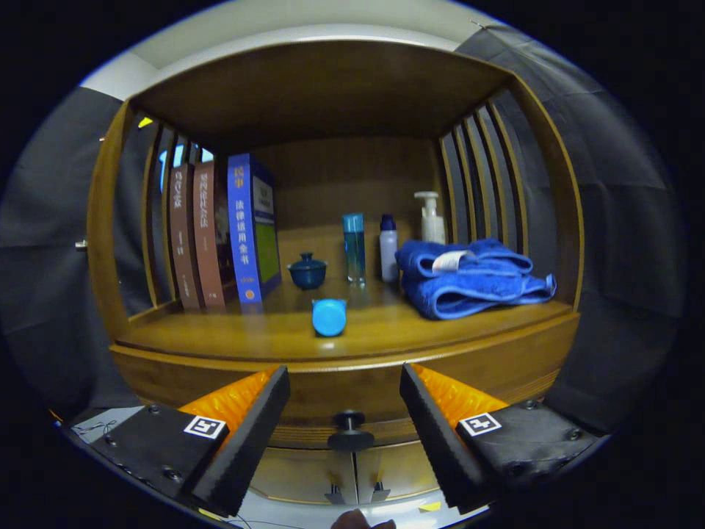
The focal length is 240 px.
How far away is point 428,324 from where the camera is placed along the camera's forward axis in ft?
0.73

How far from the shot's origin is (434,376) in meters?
0.12

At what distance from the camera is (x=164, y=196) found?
0.927 feet

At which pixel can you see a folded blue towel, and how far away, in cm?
(470, 279), 22.8 cm

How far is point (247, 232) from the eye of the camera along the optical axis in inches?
13.35

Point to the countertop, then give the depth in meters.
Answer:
[220, 334], 0.218 meters

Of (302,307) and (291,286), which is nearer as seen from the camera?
(302,307)

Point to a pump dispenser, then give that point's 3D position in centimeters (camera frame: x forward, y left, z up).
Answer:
(430, 217), at (43.4, -14.9, 10.4)

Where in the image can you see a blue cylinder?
(329, 317)

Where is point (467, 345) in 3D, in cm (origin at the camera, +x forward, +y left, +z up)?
(17.4, -9.7, -7.6)

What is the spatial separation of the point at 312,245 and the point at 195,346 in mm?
368

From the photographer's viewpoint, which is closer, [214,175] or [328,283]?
[214,175]

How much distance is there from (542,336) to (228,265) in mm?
448

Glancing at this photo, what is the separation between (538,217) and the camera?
65.2 cm

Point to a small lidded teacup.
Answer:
(307, 271)

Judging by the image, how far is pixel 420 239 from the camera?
534 mm

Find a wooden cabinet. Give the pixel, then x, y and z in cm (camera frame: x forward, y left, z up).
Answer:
[345, 382], at (15.8, 0.4, -9.9)

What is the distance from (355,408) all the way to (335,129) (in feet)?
1.78

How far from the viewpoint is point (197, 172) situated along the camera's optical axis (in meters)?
0.30

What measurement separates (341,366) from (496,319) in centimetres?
16.2

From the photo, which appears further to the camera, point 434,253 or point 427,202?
point 427,202

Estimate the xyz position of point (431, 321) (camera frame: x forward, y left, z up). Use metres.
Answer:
(0.228, -0.080, -0.065)

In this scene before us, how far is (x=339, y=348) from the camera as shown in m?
0.19
